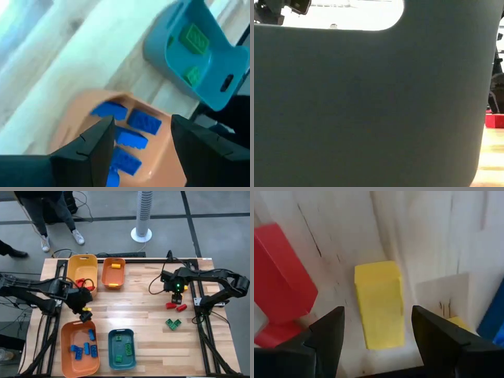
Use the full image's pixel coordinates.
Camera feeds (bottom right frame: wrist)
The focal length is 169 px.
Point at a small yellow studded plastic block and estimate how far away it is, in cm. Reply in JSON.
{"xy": [380, 303], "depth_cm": 11.0}
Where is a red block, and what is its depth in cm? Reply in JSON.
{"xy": [267, 271], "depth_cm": 9.9}
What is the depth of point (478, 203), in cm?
10.8
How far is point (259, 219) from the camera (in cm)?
11.2
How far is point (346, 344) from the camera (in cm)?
16.8
